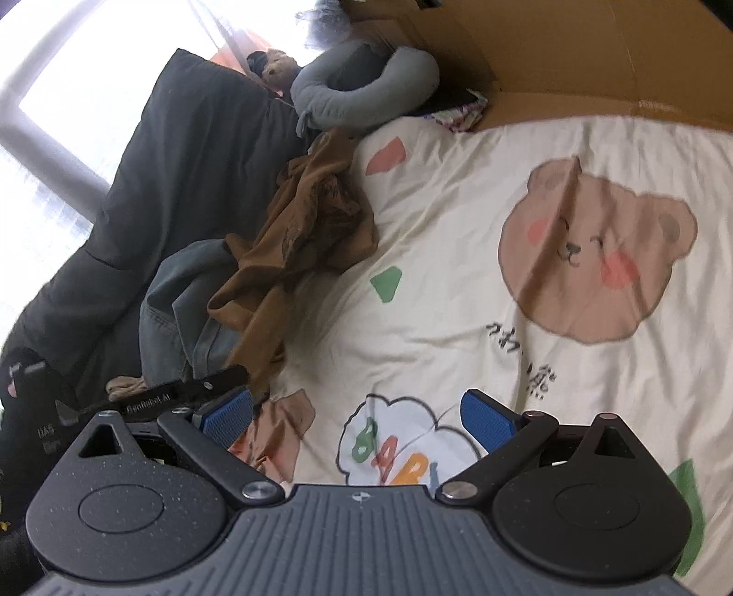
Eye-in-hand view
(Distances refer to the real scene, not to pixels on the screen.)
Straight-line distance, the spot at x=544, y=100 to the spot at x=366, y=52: 37.4 cm.
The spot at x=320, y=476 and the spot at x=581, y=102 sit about 61.6 cm from each other.
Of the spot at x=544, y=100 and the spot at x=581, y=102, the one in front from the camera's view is the spot at x=581, y=102.
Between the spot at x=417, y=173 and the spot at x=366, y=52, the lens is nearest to the spot at x=417, y=173.
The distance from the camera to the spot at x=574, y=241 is 26.6 cm.
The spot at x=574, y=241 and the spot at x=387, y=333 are 21.7 cm apart.
